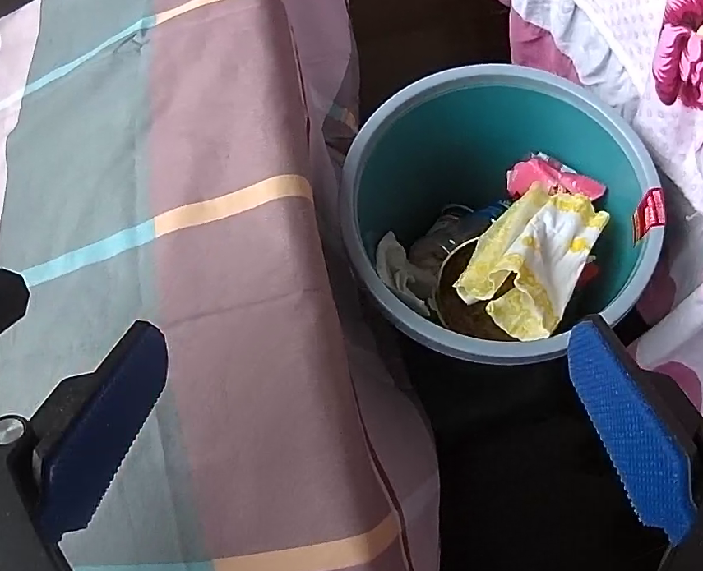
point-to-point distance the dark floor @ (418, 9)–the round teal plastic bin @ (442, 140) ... 769 mm
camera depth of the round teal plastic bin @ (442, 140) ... 429 mm
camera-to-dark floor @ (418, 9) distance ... 1014 mm
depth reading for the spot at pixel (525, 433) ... 515 mm
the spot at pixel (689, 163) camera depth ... 325 mm
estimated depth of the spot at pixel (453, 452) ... 512 mm
